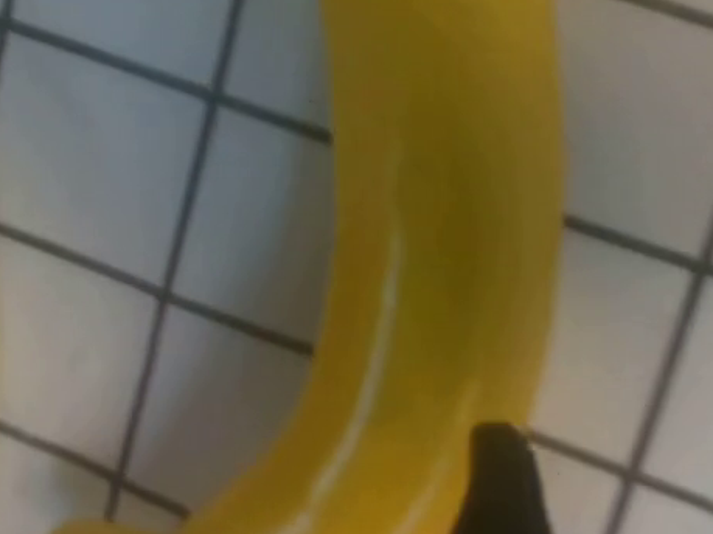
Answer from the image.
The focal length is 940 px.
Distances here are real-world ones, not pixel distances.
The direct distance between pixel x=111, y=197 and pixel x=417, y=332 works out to 7 cm.
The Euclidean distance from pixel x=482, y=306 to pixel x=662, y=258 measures 5 cm.
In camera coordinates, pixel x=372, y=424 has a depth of 15 cm.
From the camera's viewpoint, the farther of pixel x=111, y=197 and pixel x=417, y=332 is pixel x=111, y=197.
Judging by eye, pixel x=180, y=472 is 19 cm from the camera.
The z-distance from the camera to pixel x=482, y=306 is 15 cm.
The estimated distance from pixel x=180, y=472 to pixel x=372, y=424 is 6 cm.
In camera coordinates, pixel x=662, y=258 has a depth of 18 cm.
